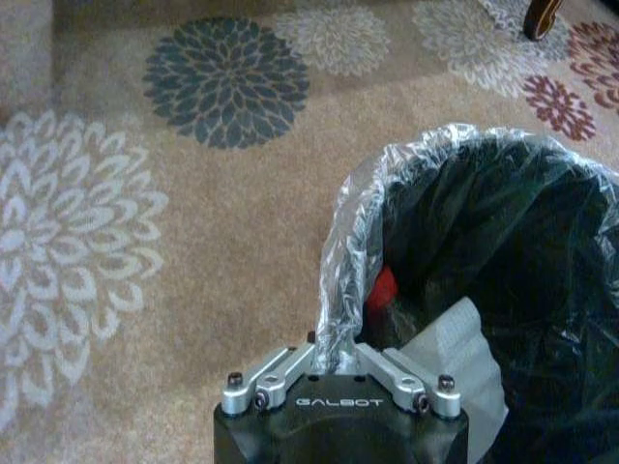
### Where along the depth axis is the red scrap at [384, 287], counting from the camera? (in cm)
26.6

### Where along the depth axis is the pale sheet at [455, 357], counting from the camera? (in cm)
25.1

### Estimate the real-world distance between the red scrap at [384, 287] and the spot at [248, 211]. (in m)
0.370

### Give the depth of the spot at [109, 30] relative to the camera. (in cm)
73.2

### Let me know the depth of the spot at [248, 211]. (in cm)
58.2

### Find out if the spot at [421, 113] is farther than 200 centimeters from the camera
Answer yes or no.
No

